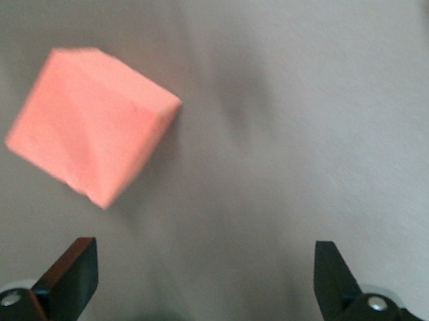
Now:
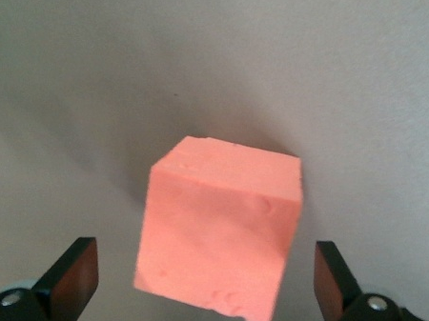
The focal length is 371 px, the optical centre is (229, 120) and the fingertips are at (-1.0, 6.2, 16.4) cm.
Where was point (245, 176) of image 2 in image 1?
[127, 88]
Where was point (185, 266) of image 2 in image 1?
[54, 139]
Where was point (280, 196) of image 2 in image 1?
[145, 106]
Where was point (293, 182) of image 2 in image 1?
[162, 105]
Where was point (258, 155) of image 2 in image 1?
[147, 83]
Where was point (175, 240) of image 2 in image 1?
[52, 116]
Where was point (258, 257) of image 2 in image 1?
[115, 149]
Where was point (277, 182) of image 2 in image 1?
[150, 100]
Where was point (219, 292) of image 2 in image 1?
[75, 169]
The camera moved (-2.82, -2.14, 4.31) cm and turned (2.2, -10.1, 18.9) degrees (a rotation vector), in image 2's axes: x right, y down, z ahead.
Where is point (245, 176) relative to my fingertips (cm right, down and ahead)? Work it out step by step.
In image 1: (127, 88)
Lens distortion: small
With the camera's turn undone = (127, 88) rotated by (-2.2, 10.1, -18.9) degrees = (191, 126)
Shift in x = 191 − 245 = -54 px
Pixels from centre = 191 − 229 = -38 px
Depth = (focal length × move right − pixels from centre × move ahead) / shift = (371 × (-2.82) − (-38) × 4.31) / (-54) = (-1046.22 − (-163.78)) / (-54) = -882.44 / (-54) = 16.3 cm
Right of the camera = (x − centre x) × depth / focal length = (245 − 229) × 16.3 / 371 = 0.7 cm
Down from the camera = (y − centre y) × depth / focal length = (176 − 120) × 16.3 / 371 = 2.5 cm
Offset = (right, down, depth) − fingertips = (0.7, 2.5, 16.3) − (-1.0, 6.2, 16.4) = (1.7, -3.7, -0.1) cm
Between the fingers? no
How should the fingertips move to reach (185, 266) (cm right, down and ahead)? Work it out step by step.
In image 1: (54, 139)
Lens distortion: small
With the camera's turn undone = (54, 139) rotated by (-2.2, 10.1, -18.9) degrees = (143, 194)
Shift in y = 194 − 266 = -72 px
Pixels from centre = 194 − 120 = 74 px
Depth = (focal length × move down − pixels from centre × move ahead) / shift = (371 × (-2.14) − 74 × 4.31) / (-72) = (-793.94 − 318.94) / (-72) = -1112.88 / (-72) = 15.5 cm
Right of the camera = (x − centre x) × depth / focal length = (185 − 229) × 15.5 / 371 = -1.8 cm
Down from the camera = (y − centre y) × depth / focal length = (266 − 120) × 15.5 / 371 = 6.1 cm
Offset = (right, down, depth) − fingertips = (-1.8, 6.1, 15.5) − (-1.0, 6.2, 16.4) = (-0.8, -0.1, -0.9) cm
Between the fingers? yes
